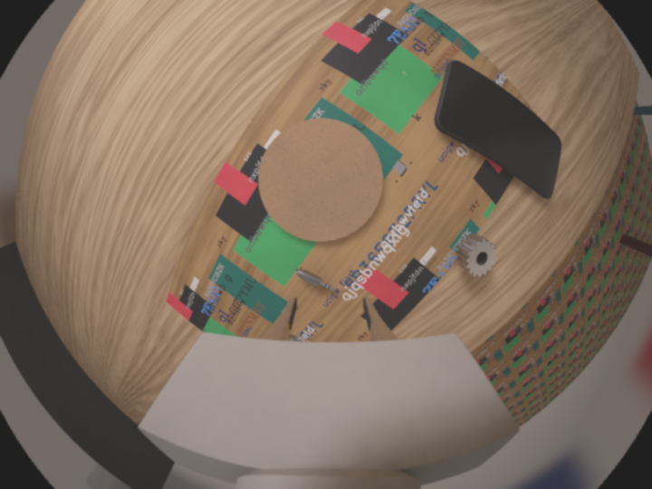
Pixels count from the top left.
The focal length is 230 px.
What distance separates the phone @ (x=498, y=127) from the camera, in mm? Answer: Roughly 141 mm.
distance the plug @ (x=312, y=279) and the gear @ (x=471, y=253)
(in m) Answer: Roughly 0.137 m.
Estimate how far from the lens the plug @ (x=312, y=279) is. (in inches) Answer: Roughly 7.5 in.
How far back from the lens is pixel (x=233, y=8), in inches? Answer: Roughly 5.0 in.
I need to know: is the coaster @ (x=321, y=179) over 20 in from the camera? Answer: No.
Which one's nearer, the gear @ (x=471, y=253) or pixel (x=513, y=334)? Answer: The gear @ (x=471, y=253).
